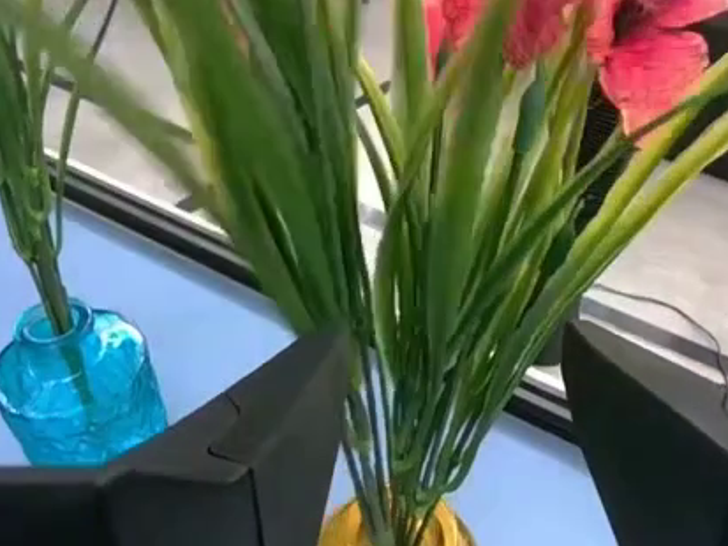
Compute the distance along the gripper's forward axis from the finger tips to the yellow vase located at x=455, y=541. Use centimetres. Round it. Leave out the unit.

3

